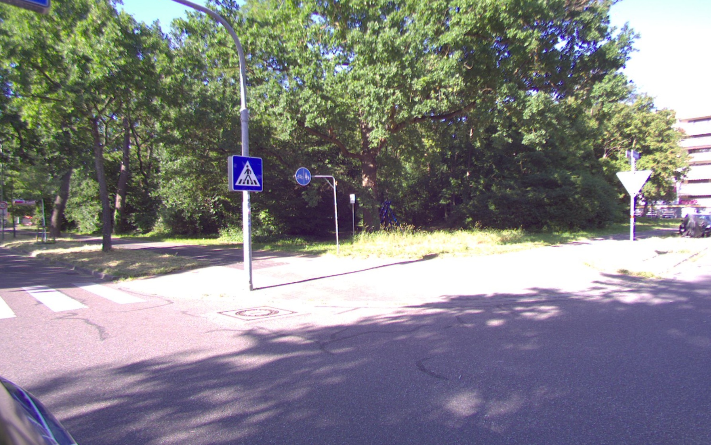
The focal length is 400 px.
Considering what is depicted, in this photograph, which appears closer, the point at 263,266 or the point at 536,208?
the point at 263,266

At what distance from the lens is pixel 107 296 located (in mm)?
8415

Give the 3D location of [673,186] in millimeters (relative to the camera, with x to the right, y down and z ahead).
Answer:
(28693, -3185, 36015)

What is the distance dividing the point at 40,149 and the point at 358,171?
2370 centimetres

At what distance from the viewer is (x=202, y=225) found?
30784 mm

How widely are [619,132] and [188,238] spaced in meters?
39.1

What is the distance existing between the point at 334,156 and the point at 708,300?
76.4ft

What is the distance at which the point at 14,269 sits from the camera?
1381 cm

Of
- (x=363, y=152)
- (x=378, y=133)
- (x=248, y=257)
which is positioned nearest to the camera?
(x=248, y=257)

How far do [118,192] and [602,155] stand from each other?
47621mm

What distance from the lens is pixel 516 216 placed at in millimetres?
26593

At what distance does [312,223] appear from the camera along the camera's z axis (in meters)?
22.6

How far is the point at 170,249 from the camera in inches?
780

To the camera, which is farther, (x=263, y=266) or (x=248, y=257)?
(x=248, y=257)

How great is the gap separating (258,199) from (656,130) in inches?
1412

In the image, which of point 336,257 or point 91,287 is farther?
point 336,257

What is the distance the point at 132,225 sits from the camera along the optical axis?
38.6 meters

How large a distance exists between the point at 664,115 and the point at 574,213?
19.0 m

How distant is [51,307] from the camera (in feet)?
23.1

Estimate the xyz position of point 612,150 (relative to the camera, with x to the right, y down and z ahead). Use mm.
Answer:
(26072, -7154, 40269)

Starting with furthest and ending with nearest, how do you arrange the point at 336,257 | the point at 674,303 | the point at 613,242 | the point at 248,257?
1. the point at 613,242
2. the point at 248,257
3. the point at 336,257
4. the point at 674,303

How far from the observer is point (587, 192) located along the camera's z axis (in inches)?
1036

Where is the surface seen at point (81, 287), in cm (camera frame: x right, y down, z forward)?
(-678, 155, 973)
